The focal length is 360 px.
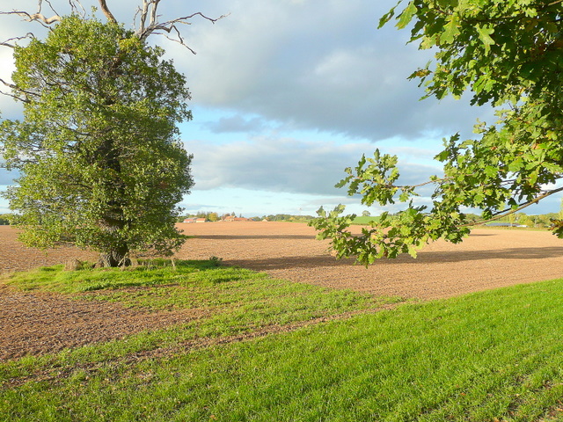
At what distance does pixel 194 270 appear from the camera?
60.3ft

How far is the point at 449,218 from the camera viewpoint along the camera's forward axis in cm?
445

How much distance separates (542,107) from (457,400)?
410 cm

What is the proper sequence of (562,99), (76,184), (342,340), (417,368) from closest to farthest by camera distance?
(562,99)
(417,368)
(342,340)
(76,184)

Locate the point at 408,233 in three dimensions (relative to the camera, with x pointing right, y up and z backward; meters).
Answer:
(1.53, -0.27, -4.30)

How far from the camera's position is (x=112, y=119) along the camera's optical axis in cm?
1509

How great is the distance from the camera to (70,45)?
15.6 meters

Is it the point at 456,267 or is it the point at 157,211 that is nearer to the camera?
the point at 157,211

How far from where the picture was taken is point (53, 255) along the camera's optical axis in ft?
88.7

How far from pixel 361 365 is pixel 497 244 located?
42763mm

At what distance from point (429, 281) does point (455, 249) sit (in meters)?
22.1

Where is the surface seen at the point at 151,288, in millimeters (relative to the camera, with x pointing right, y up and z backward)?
(-5230, -3138, -14406)

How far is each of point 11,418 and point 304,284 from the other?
11.6 m

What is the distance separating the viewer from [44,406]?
5.42 meters

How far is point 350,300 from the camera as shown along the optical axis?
1232 cm

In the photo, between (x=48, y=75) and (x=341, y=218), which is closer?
(x=341, y=218)

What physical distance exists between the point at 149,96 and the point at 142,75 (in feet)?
3.25

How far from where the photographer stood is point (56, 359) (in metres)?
7.30

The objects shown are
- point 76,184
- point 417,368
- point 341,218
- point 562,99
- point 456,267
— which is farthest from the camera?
point 456,267

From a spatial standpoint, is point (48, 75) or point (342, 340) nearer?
point (342, 340)

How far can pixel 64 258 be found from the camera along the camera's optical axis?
26.0 metres

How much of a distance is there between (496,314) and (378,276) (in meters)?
8.64

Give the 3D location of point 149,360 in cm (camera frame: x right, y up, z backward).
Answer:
(-264, -298, -714)
